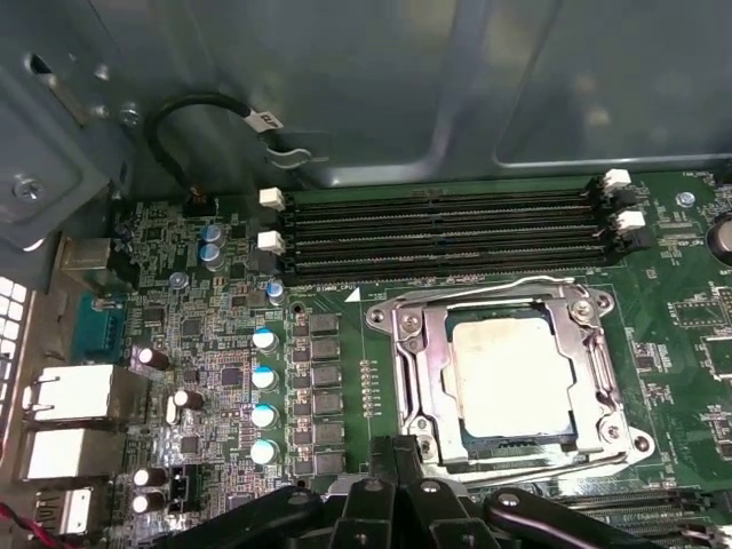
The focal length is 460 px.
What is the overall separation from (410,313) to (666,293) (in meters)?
0.111

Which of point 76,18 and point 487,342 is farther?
point 487,342

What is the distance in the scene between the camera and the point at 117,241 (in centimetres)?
19.0

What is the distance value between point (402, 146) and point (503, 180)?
0.173ft

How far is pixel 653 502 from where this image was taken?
15.9cm

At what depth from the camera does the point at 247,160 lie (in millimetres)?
189

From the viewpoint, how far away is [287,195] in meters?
0.198

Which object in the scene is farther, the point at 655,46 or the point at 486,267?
the point at 486,267

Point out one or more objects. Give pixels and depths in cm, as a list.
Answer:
- cpu (511,376): 17.0 cm

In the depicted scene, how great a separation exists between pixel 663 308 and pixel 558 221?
0.056 metres

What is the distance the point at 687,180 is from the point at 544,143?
8.0cm

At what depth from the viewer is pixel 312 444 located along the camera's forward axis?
0.167m

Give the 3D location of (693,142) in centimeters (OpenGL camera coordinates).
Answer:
(14.6, 6.1, -19.8)

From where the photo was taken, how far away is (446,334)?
0.179 meters

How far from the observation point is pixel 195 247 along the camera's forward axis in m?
0.198

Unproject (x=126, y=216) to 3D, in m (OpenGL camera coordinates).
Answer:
(-0.107, 0.029, -0.202)

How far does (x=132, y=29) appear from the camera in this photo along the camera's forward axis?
0.130m

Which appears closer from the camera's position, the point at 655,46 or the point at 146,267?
the point at 655,46
